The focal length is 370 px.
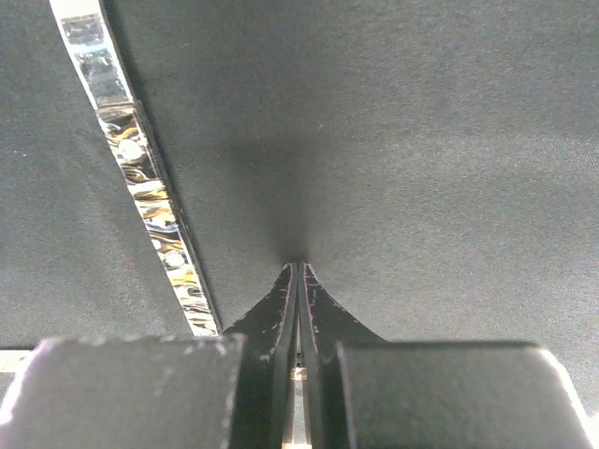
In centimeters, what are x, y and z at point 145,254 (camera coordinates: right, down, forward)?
(-6.0, 1.0, 14.0)

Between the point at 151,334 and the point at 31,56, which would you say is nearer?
the point at 31,56

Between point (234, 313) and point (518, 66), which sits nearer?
point (518, 66)

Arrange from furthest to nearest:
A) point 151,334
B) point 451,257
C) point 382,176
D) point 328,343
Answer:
1. point 151,334
2. point 451,257
3. point 382,176
4. point 328,343

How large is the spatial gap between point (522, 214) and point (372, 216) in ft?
0.180

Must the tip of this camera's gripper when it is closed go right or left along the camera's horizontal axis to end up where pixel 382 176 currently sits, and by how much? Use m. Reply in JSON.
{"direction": "right", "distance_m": 0.028}

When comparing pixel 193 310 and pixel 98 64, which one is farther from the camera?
pixel 193 310

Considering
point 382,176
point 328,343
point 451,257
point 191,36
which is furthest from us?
point 451,257

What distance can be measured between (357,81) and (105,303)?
13.5 cm

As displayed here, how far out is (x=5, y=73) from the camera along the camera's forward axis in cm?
9.8

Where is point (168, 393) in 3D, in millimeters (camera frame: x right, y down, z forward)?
(-11, 14, 31)

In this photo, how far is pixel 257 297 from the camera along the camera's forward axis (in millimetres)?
156

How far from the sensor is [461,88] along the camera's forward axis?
10.3 centimetres

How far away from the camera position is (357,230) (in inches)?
5.27

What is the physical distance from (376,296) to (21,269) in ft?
0.474

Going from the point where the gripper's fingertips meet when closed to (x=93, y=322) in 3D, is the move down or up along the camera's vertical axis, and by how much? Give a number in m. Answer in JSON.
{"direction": "down", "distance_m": 0.024}

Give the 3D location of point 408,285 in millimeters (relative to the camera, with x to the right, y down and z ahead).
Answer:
(45, 23, 152)

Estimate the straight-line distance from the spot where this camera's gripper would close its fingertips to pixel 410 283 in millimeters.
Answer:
47

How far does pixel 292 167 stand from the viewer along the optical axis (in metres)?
0.117

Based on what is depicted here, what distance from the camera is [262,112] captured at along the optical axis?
10.6 centimetres

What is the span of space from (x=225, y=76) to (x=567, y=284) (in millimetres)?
159

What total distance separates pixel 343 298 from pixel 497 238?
0.065 m

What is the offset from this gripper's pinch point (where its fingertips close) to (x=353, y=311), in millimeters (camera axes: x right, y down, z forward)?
(25, 19, 13)

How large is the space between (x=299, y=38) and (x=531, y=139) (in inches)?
3.06

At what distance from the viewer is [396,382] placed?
31 millimetres

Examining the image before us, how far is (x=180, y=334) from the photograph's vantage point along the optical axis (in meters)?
0.170

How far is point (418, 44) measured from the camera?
0.314 ft
